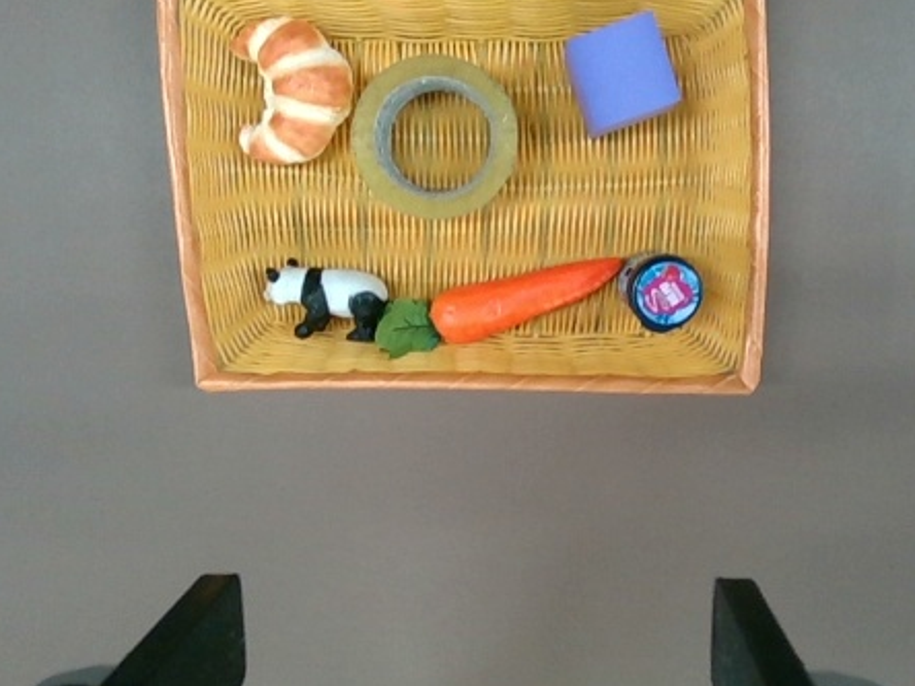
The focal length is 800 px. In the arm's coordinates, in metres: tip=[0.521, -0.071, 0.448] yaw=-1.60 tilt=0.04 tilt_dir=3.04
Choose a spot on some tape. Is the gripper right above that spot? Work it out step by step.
Tape: pixel (431, 73)
Going straight down, the gripper lands at: (516, 329)
Gap right in the picture ≈ -0.054 m
Gap up in the picture ≈ 0.181 m
Picture right, in the arm's axes = (cos(yaw), sin(yaw)) = (cos(-1.60), sin(-1.60)) = (-0.029, -1.000)
Picture up, in the arm's axes = (-sin(yaw), cos(yaw)) = (1.000, -0.029)
Move = gap right · picture right + gap up · picture up = -0.054 · (-0.029, -1.000) + 0.181 · (1.000, -0.029) = (0.183, 0.049) m
Goal = tip + move = (0.521, -0.071) + (0.183, 0.049) = (0.704, -0.022) m
Length of the move = √(0.183² + 0.049²) = 0.189 m
Lined up (within 0.02 m)? 0.189 ≥ 0.02, so no
